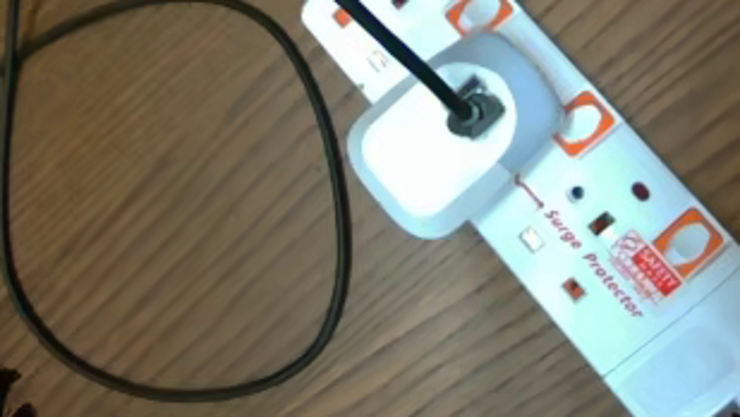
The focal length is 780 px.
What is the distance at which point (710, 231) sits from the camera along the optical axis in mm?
266

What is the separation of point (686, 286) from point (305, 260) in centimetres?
14.8

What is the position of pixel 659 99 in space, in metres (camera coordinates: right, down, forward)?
(0.108, -0.041, 0.286)

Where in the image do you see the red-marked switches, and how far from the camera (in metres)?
(587, 128), 0.271 metres

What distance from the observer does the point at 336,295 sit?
32.0cm

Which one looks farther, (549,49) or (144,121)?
(144,121)

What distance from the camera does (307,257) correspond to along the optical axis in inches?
12.90

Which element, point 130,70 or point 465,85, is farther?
point 130,70

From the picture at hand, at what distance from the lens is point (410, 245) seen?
0.316m

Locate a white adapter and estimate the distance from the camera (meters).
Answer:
(432, 147), 0.250 meters

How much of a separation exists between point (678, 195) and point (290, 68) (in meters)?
0.161

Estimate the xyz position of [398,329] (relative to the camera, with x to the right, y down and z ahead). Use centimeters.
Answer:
(1.2, 4.8, 31.9)

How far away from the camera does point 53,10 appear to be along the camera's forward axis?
35.6 cm

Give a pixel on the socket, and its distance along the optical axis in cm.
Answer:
(671, 336), 26.5 cm

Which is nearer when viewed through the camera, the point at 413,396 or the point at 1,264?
the point at 413,396

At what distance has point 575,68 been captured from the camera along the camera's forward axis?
276 mm

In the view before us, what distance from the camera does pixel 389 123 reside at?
10.01 inches

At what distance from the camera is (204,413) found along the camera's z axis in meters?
0.344

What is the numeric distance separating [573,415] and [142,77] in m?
0.229

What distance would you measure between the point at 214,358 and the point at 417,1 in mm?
174
